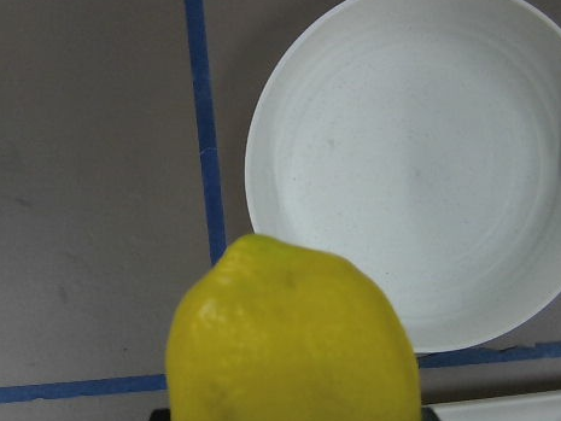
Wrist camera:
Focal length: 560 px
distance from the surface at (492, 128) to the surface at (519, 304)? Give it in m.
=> Approx. 0.101 metres
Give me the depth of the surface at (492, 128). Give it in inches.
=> Approx. 12.8 inches
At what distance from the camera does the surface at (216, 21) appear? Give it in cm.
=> Approx. 31.1 centimetres
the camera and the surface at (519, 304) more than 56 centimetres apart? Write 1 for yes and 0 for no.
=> 0
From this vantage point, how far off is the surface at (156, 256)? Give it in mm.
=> Approx. 322 millimetres
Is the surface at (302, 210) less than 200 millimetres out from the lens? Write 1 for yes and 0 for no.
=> 0
